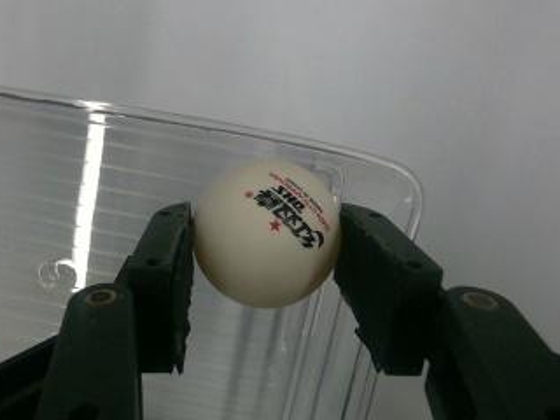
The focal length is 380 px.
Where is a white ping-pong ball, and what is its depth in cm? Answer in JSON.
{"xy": [266, 233], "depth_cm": 8.0}
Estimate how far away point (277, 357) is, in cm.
20.2
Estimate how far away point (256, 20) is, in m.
0.17
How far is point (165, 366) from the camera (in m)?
0.07
